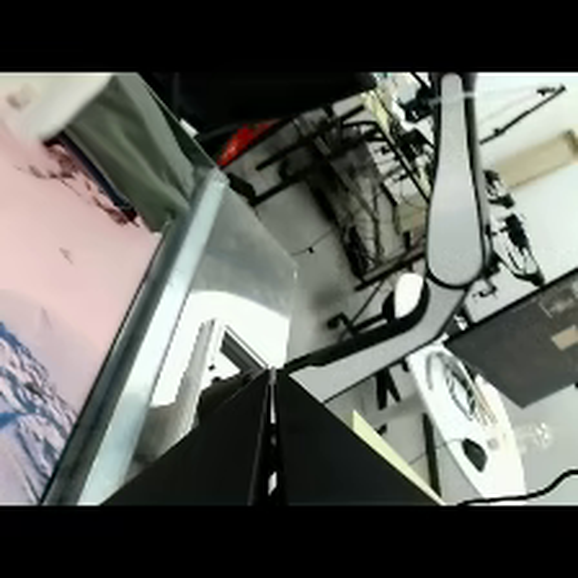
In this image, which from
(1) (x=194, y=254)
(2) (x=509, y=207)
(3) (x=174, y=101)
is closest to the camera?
(1) (x=194, y=254)

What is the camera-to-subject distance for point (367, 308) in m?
3.908

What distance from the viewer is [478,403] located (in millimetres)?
2007

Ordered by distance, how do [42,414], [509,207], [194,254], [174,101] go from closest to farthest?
[42,414]
[194,254]
[174,101]
[509,207]

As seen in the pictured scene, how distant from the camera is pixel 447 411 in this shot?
1.745 m

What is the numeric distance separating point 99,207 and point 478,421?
148.5 cm

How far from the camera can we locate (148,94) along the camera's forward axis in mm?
917

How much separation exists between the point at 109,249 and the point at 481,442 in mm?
1422

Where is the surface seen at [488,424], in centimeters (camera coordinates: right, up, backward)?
(70.9, -40.8, -200.1)

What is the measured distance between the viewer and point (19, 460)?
0.593m

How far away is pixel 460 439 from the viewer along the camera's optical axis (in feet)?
5.657

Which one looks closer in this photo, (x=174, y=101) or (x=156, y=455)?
(x=156, y=455)

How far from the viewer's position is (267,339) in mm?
1075

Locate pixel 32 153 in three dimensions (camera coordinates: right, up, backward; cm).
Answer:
(-29.7, 18.2, -77.5)

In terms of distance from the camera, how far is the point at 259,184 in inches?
128.44

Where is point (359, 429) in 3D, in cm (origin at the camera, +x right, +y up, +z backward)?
(16.1, -23.5, -110.8)

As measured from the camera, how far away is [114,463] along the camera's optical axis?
0.673 meters

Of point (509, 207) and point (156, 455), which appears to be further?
point (509, 207)

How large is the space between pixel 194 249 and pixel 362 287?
3030 mm

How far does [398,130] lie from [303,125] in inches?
50.31

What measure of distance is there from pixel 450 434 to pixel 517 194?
12.144ft

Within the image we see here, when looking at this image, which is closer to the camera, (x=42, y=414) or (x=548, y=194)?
(x=42, y=414)

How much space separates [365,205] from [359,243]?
45.8 cm
